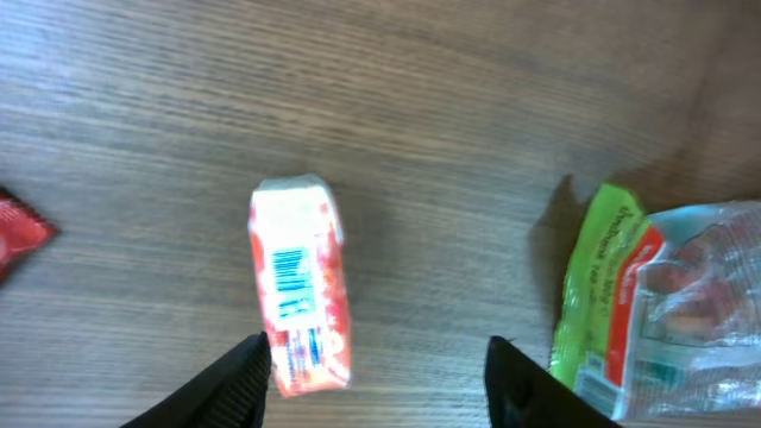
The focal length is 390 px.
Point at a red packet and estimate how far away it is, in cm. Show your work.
Location: (294, 224)
Edges: (258, 291), (342, 278)
Apparent size = sqrt((342 - 258)^2 + (291 - 278)^2) = 85 px
Physical size ≈ 2.8 cm
Depth = focal length * physical size / apparent size = 390 * 2.8 / 85 = 12.8 cm
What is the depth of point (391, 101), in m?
0.175
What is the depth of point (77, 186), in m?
0.157
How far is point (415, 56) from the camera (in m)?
0.174
